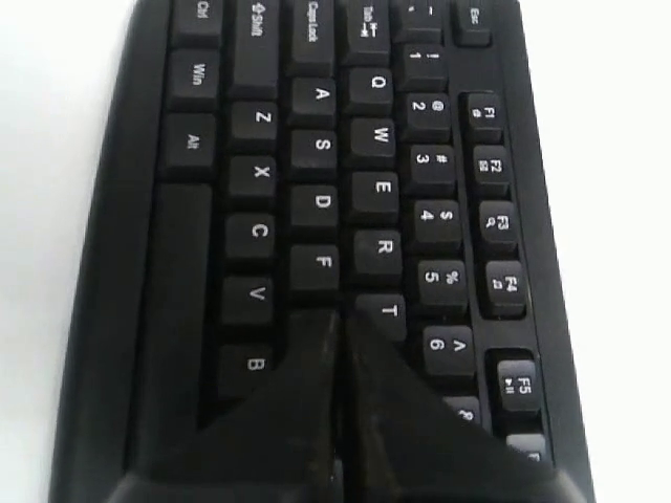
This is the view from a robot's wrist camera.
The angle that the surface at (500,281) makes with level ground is 3 deg.
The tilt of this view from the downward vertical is 17 deg.
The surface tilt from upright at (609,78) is 90 deg.
